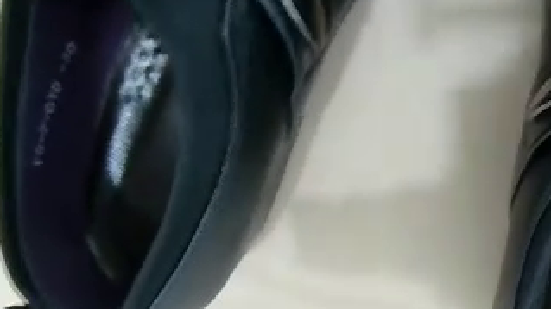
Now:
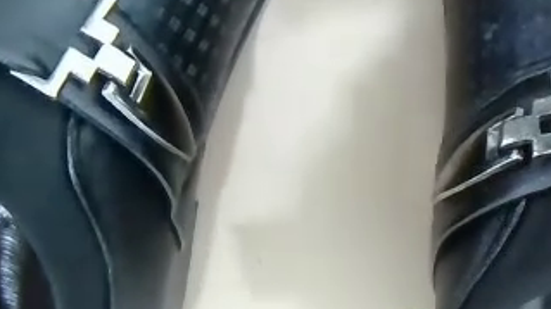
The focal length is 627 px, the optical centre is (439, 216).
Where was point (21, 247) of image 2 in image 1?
[139, 119]
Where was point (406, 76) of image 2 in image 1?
[505, 30]
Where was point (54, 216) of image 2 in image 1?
[202, 62]
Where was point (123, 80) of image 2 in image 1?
out of view
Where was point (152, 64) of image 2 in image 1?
out of view
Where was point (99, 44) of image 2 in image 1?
out of view
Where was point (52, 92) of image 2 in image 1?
out of view
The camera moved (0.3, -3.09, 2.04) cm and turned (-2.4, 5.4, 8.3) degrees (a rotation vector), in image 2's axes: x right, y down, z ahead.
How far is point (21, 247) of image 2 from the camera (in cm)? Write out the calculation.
In image 1: (139, 119)
Lens distortion: too large to triangulate
Depth by eye ~ 15.4 cm
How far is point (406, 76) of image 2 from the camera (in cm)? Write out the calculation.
In image 1: (505, 30)
Lens distortion: too large to triangulate
Depth by eye ~ 18.0 cm
